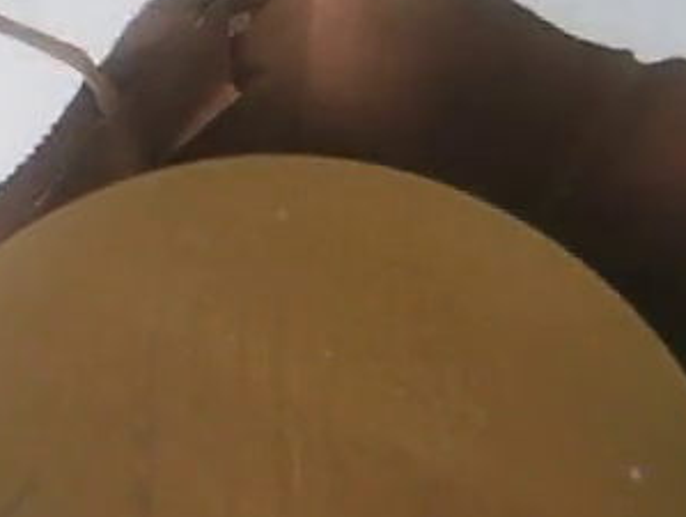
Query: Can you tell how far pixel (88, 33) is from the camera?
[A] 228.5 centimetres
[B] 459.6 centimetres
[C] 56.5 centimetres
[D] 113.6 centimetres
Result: C
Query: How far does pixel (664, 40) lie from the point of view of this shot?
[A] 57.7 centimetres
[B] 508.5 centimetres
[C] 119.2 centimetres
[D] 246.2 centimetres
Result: A
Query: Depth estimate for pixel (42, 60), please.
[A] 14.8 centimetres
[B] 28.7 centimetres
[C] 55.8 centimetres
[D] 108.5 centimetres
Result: C
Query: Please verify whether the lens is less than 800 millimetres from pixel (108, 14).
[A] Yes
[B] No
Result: A
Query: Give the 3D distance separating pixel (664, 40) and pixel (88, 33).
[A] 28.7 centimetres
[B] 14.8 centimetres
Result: A
